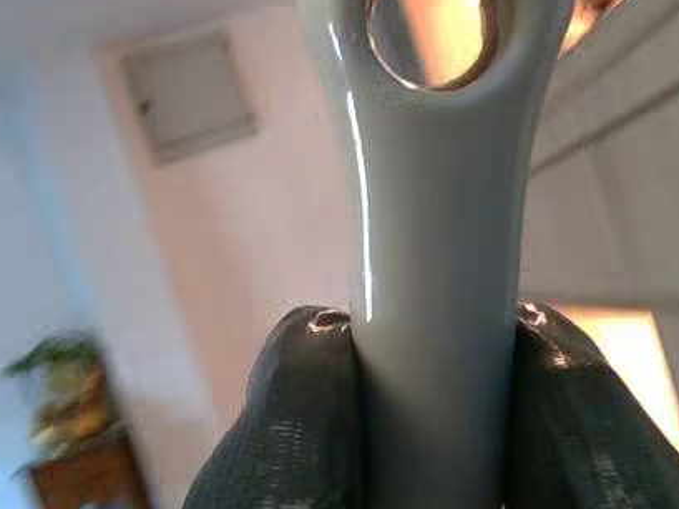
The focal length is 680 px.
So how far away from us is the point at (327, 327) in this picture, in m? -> 0.080 m
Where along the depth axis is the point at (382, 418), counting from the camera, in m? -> 0.079 m
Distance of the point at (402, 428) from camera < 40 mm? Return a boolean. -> False
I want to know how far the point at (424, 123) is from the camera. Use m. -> 0.068 m
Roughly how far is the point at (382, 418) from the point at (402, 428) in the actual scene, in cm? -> 0.3 cm
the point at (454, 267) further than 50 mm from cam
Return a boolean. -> True
